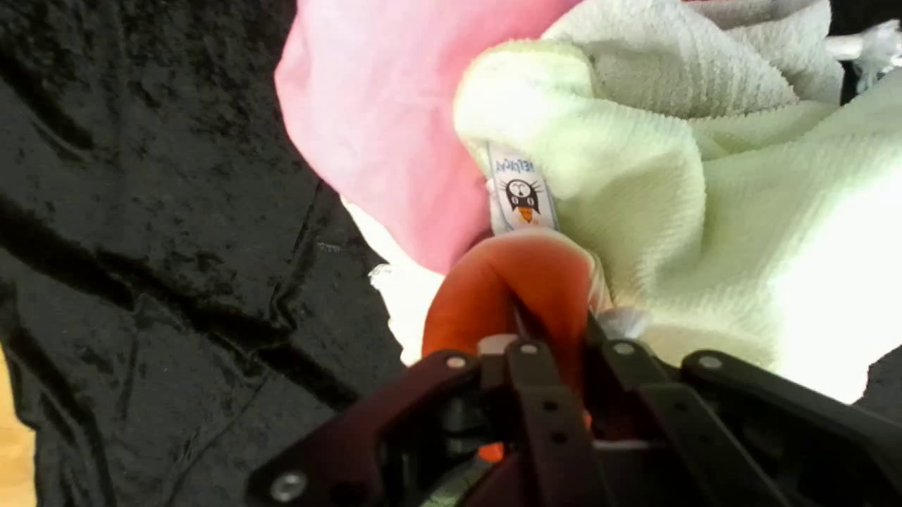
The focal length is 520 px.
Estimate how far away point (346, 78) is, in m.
0.209
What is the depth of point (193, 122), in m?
0.308
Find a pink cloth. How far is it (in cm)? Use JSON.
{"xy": [377, 55], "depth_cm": 20.4}
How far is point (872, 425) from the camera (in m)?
0.099
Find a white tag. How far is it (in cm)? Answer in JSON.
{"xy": [521, 189], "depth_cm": 18.9}
